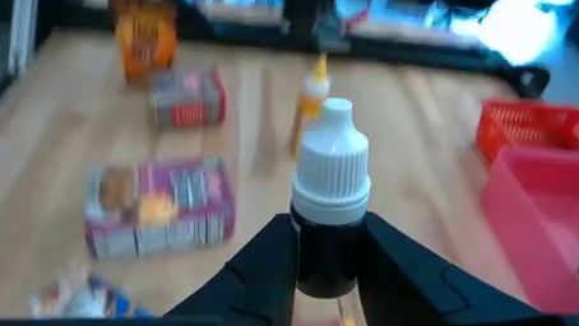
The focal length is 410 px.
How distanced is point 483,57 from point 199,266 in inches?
24.84

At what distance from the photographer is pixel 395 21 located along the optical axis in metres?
0.795

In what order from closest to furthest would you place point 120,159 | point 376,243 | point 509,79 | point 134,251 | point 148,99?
point 376,243, point 134,251, point 120,159, point 148,99, point 509,79

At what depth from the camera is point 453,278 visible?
2.69 inches

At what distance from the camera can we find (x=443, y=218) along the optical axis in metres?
0.445

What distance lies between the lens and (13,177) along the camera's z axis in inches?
15.64

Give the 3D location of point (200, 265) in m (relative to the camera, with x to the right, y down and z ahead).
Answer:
(-0.077, 0.089, 0.358)

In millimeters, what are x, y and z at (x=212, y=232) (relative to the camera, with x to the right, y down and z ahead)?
(-68, 61, 366)

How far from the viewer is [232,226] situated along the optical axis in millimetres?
377

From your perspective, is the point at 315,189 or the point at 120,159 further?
the point at 120,159

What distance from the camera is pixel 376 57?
0.688 metres

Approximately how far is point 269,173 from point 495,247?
0.819 ft

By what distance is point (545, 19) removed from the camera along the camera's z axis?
3.465 m

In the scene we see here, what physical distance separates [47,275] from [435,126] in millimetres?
490

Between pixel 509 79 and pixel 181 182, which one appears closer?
pixel 181 182

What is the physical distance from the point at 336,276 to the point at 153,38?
1.561ft

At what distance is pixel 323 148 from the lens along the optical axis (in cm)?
8.5

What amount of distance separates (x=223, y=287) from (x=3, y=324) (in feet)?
0.115

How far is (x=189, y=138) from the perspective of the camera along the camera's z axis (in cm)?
48.0

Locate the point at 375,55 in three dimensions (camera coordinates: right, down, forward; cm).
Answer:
(14.3, -17.9, 68.6)

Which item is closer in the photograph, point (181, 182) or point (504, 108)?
point (181, 182)

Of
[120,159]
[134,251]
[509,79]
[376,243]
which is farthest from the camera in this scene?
[509,79]

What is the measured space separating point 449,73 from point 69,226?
0.617 meters
